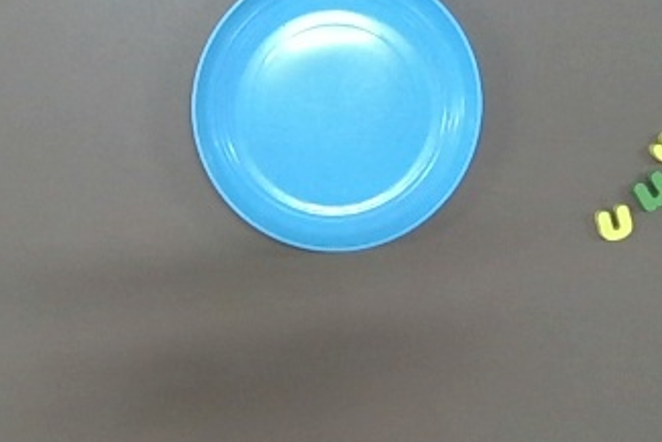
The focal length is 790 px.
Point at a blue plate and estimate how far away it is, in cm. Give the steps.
Pixel: (335, 86)
Opposite edges: (192, 105), (481, 105)
Size in pixels = 481 - 192 = 289 px
True size ≈ 19.8 cm
Distance from the camera = focal length × true size / size in pixels = 790 × 19.8 / 289 = 54.1 cm
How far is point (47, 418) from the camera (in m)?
0.599
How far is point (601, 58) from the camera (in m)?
0.559
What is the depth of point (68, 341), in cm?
58.9
